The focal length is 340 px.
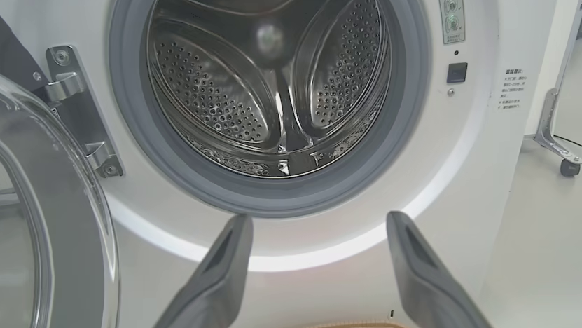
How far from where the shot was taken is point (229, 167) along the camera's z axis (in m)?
0.414

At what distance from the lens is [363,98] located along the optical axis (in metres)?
0.409

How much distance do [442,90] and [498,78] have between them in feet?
0.189

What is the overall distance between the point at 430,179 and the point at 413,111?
0.096m

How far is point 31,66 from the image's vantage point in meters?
0.304

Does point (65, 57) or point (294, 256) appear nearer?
point (65, 57)

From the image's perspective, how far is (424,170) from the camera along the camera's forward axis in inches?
16.42

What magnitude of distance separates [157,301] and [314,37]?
0.417 meters

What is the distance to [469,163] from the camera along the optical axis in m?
0.402

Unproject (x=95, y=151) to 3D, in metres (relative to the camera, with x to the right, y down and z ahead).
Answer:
(-0.204, -0.013, 0.367)

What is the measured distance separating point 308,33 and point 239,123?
13.9cm

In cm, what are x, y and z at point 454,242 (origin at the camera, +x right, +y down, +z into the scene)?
(24.0, 11.5, 47.9)

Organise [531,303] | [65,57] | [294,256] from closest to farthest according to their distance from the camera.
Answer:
[65,57] → [294,256] → [531,303]

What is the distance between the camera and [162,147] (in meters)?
0.393

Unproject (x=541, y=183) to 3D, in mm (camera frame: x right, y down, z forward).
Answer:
(799, 62, 1029)

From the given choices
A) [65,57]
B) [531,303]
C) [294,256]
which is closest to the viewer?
[65,57]

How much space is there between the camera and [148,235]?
0.434m

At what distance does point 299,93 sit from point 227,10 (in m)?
0.122

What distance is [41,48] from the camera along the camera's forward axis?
32.3cm

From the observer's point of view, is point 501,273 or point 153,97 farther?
point 501,273

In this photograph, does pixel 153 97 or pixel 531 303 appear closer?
pixel 153 97

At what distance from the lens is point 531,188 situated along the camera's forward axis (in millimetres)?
1015

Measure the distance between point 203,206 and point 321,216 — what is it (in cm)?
15.3
